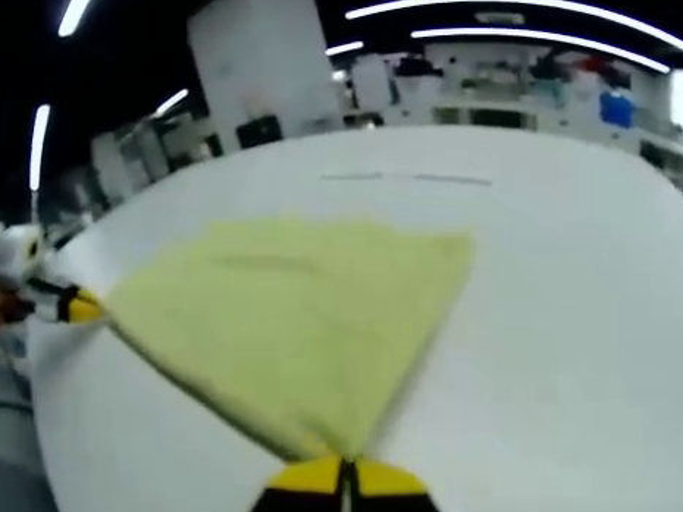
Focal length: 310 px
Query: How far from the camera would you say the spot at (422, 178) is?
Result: 17.9 inches
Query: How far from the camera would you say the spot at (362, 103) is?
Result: 93.4 inches
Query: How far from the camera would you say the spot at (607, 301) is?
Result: 6.5 inches
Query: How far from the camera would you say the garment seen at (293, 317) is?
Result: 8.1 inches
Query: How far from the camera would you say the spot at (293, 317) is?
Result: 8.1 inches
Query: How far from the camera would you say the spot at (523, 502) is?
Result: 3.2 inches
